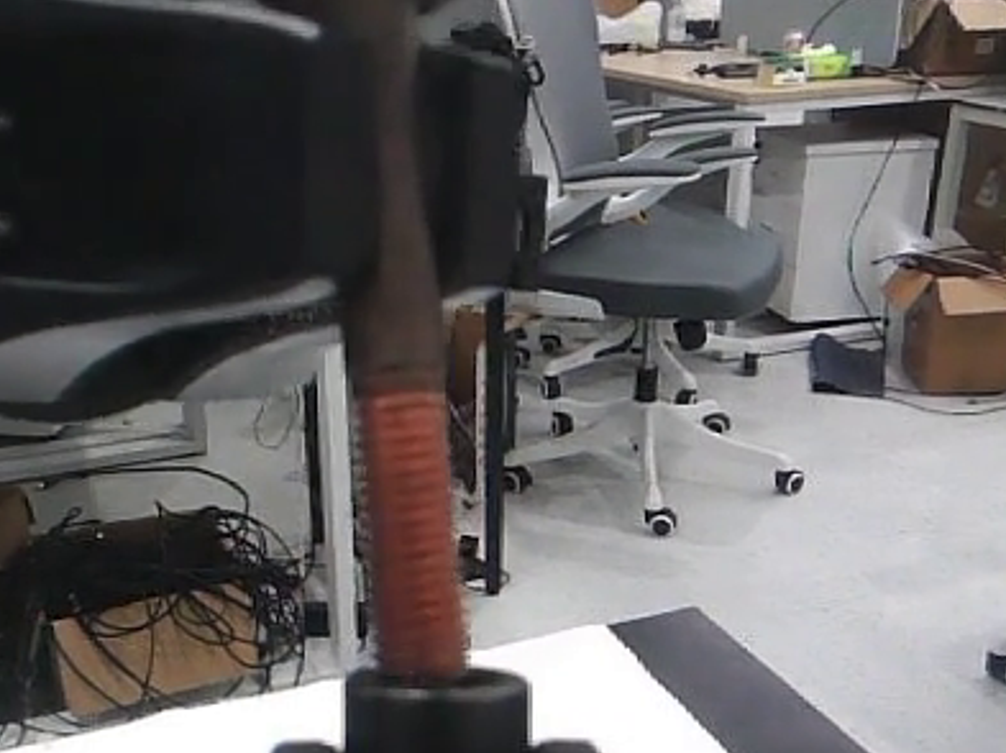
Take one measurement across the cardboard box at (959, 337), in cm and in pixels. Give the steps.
Real size ≈ 30.1 cm
Opposite edges: (959, 277), (959, 393)
Size in pixels = 393 - 277 = 116 px
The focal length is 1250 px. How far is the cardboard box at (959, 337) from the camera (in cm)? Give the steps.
Distance from the camera = focal length · real size / size in pixels = 1250 · 30.1 / 116 = 324.4 cm
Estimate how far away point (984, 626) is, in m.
2.228
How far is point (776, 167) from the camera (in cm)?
357.4
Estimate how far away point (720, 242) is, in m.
2.696
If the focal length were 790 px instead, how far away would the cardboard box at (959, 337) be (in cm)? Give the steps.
Distance from the camera = focal length · real size / size in pixels = 790 · 30.1 / 116 = 205.0 cm
